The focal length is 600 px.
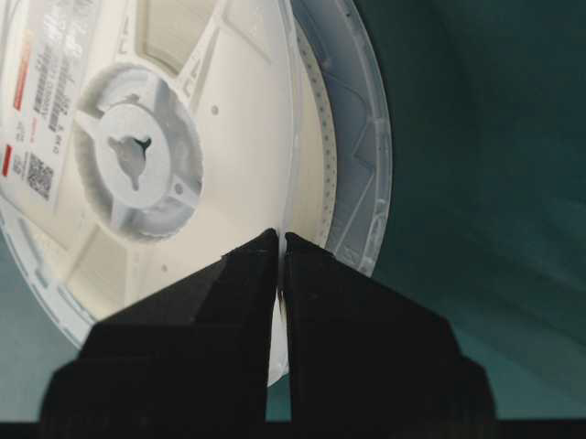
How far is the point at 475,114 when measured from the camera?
0.482ft

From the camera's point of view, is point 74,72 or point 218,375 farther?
point 74,72

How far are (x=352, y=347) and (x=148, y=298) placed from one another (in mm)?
39

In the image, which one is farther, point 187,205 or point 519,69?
point 187,205

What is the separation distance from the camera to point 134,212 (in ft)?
0.704

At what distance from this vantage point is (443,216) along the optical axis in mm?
158

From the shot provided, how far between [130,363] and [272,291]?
50 millimetres

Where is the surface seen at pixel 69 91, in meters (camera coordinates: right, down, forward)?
(-0.080, -0.049, 0.215)

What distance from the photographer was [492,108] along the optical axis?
0.145m

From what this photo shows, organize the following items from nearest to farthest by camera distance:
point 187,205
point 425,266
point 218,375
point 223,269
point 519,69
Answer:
point 218,375 → point 223,269 → point 519,69 → point 425,266 → point 187,205

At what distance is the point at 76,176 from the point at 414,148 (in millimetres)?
131

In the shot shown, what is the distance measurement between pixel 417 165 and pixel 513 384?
6.5cm

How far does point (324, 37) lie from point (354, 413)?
11.2cm

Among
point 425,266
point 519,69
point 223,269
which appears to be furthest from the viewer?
point 425,266

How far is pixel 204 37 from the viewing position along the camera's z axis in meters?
0.176

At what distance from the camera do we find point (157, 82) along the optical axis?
19.2cm

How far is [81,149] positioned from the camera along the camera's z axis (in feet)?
0.722

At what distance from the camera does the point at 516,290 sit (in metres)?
0.153

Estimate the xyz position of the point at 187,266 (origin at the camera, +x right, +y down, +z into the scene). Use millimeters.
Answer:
(-35, 13, 204)

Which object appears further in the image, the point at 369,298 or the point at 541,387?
the point at 541,387

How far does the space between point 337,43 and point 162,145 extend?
0.069m

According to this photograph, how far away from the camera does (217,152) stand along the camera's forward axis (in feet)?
0.600

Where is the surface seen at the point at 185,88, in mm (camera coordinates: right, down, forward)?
(-32, -43, 184)
